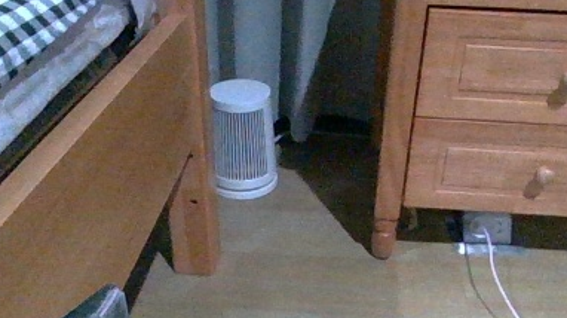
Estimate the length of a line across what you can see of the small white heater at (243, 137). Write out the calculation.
True size ≈ 19.9 cm
Opposite edges: (240, 79), (248, 197)
Apparent size = sqrt((248 - 240)^2 + (197 - 79)^2) = 118 px
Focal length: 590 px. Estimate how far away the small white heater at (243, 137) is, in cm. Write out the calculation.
Depth = focal length * true size / apparent size = 590 * 19.9 / 118 = 99.5 cm
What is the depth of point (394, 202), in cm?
90.7
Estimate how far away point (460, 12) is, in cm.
75.5
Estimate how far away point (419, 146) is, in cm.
86.4
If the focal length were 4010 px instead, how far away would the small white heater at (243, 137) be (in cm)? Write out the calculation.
Depth = focal length * true size / apparent size = 4010 * 19.9 / 118 = 676.3 cm
